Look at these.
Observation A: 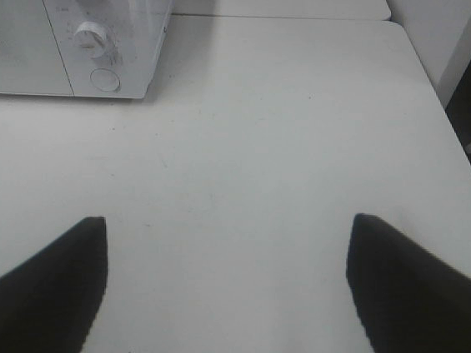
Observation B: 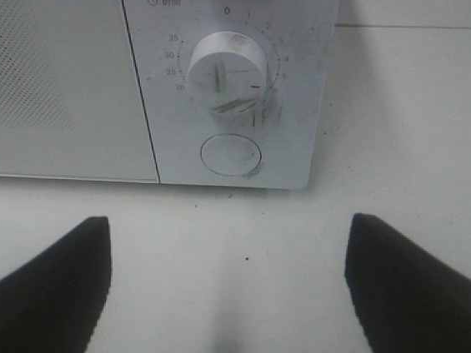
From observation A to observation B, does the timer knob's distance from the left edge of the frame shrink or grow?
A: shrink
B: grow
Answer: B
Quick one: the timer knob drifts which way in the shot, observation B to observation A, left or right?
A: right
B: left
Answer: B
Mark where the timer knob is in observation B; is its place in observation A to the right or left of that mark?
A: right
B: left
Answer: B
